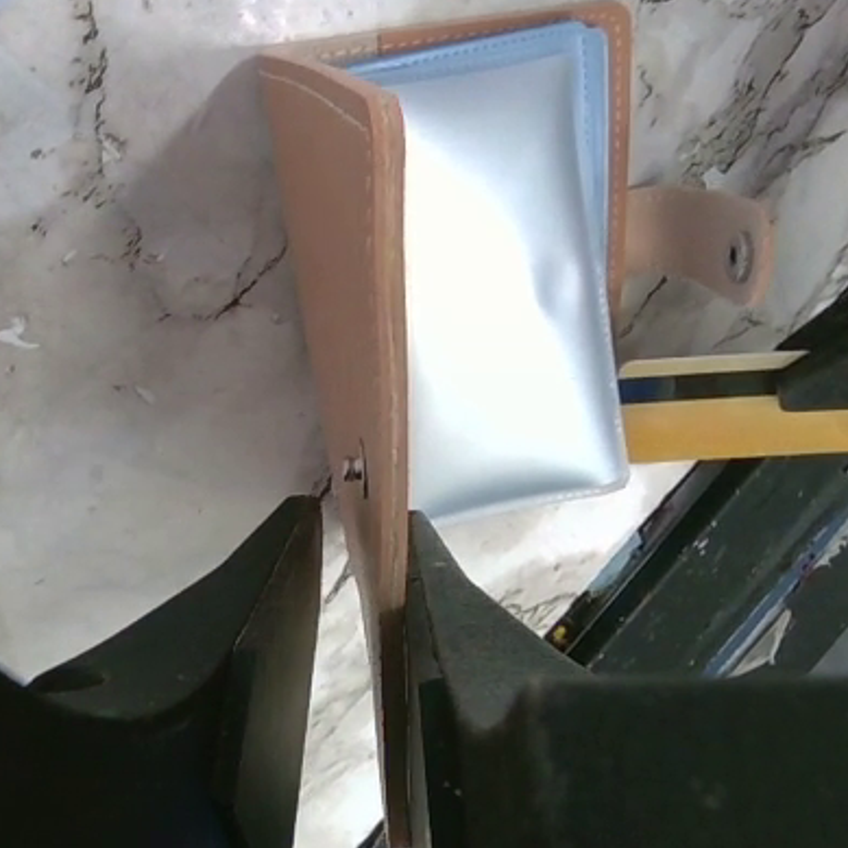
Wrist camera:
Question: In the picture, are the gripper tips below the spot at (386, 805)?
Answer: No

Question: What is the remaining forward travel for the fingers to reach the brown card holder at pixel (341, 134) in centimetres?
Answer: About 2 cm

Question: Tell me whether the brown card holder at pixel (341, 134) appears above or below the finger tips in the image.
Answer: Above

